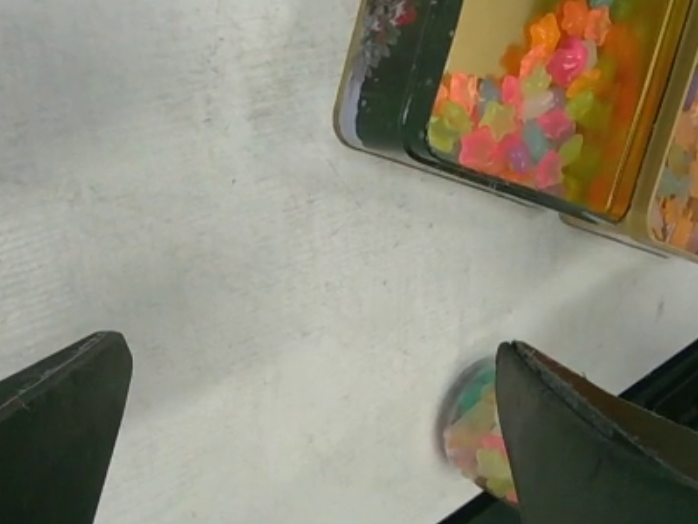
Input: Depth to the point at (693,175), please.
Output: Depth: 49.1cm.
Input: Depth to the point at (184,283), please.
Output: Depth: 27.0cm.
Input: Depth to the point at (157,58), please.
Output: Depth: 24.2cm.
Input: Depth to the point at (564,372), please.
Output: Depth: 12.0cm.
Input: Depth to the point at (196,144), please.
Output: Depth: 25.9cm.
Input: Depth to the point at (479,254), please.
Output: Depth: 38.4cm.
